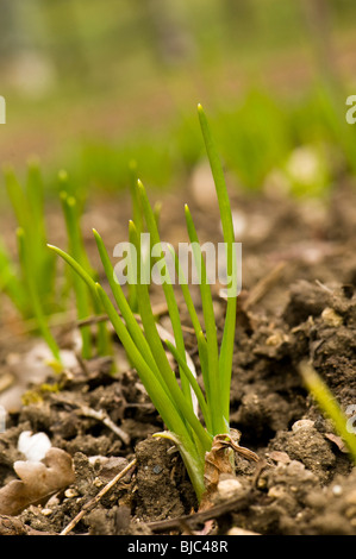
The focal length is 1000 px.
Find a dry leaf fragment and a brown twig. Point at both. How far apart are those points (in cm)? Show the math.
Dry leaf fragment: pixel (222, 462), depth ≈ 33.3 cm
Brown twig: pixel (205, 514), depth ≈ 31.6 cm
Offset across the image ≈ 1.5 cm
Depth offset = 33.3 - 31.6 = 1.7 cm
Total distance = √(offset across the image² + depth offset²) = √(1.5² + 1.7²) = 2.3 cm
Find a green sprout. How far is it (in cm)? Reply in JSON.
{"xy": [152, 344], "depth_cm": 32.8}
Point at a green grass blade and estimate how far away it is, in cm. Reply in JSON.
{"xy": [229, 257], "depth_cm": 33.5}
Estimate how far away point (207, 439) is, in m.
0.335
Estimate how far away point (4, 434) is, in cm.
40.3
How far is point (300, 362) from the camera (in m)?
0.389
